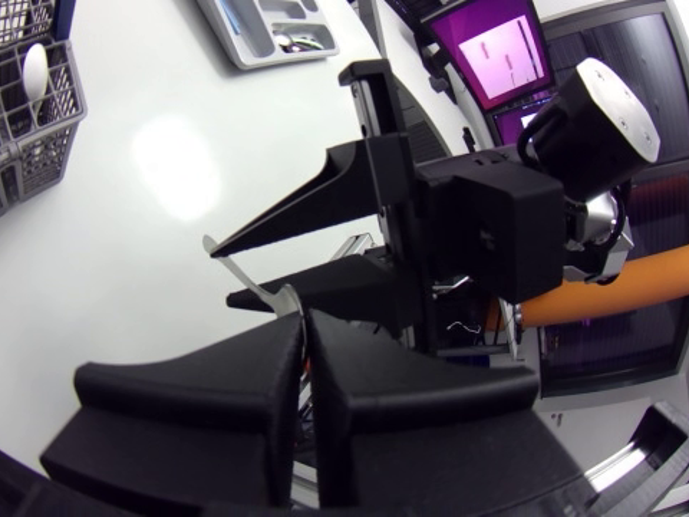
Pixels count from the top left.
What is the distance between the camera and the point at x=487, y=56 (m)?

Around 1.066 meters.

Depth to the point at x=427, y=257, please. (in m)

Around 0.149 meters.

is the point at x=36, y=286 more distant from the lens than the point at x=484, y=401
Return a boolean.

True

